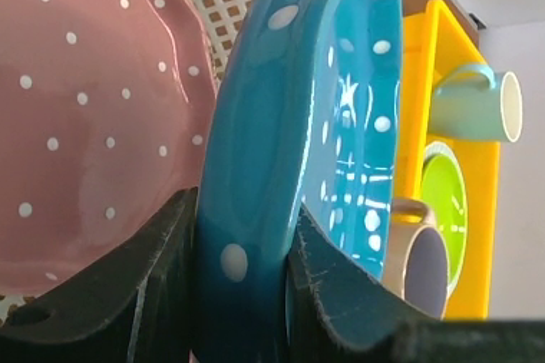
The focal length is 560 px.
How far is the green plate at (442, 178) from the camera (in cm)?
65.5
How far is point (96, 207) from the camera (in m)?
0.293
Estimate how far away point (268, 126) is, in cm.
11.8
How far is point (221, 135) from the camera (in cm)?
12.2
